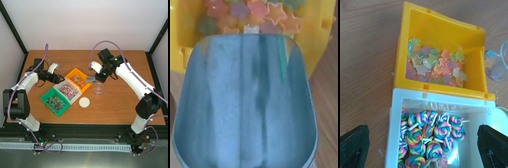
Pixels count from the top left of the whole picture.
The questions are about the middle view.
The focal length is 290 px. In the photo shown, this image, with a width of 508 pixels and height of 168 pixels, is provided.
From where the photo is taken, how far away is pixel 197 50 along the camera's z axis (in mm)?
139

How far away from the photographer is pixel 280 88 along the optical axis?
0.401 feet

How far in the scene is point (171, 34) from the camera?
0.748 ft

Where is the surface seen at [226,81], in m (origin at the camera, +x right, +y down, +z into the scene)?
(-0.012, -0.001, 0.123)

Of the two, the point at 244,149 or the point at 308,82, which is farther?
the point at 308,82

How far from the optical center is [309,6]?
25.8cm

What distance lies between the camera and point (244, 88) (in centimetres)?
12.0

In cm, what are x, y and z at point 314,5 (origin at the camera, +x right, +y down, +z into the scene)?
(4.8, -6.1, 23.9)

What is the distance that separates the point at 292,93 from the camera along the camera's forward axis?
0.398 ft

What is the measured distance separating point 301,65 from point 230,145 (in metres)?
0.05

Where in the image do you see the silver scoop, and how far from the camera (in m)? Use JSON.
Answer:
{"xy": [244, 110], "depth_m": 0.114}

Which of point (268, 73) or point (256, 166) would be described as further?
point (268, 73)

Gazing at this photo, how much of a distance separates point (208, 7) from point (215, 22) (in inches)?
0.58

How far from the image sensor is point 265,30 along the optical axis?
287 millimetres

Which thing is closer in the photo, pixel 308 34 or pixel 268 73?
pixel 268 73

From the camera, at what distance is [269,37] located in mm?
142

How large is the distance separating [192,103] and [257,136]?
1.19 inches

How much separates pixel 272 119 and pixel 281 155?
1.5 cm
